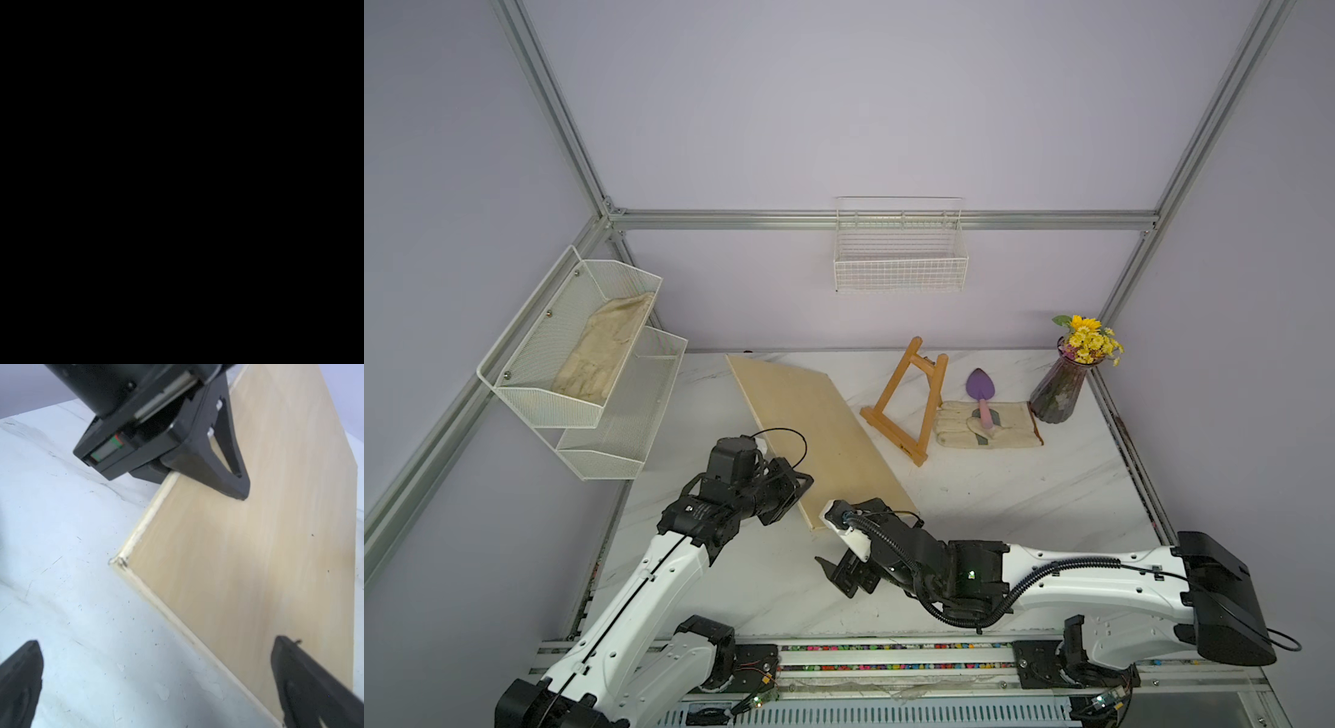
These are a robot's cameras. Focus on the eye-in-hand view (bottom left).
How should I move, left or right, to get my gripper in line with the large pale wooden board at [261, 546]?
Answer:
right
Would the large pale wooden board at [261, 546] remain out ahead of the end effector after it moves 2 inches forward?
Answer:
yes
